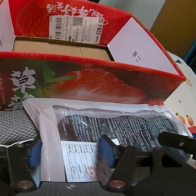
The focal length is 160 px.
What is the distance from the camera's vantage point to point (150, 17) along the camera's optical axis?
77.0cm

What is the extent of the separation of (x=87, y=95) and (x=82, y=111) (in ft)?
0.093

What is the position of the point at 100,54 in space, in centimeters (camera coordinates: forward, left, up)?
(39.6, -0.8, 11.1)

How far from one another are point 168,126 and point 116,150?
153 millimetres

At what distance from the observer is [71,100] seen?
19.8cm

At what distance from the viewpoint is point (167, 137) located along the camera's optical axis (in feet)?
0.660

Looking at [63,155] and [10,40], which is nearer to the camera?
[63,155]

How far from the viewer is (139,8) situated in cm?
85.4

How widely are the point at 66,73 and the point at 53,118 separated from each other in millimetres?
49

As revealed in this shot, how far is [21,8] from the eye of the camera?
26.7 centimetres

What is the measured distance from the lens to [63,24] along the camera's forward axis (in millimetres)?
328

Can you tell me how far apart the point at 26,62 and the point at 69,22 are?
0.783 ft

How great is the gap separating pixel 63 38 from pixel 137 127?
28.3 centimetres

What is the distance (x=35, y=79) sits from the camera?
0.157 meters

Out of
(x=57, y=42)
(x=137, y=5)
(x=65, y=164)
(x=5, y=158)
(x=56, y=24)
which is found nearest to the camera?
(x=5, y=158)

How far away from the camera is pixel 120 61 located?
14.31 inches

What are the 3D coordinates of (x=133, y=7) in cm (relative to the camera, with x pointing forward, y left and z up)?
(90.8, -26.4, 60.1)

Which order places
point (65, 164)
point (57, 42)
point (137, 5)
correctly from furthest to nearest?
1. point (137, 5)
2. point (57, 42)
3. point (65, 164)

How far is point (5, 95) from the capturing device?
0.539 feet

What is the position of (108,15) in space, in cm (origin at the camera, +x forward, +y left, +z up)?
(34.2, -3.3, 19.9)

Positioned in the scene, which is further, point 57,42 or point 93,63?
point 57,42

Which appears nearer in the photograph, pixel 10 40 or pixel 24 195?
pixel 24 195

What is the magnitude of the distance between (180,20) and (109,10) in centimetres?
57.8
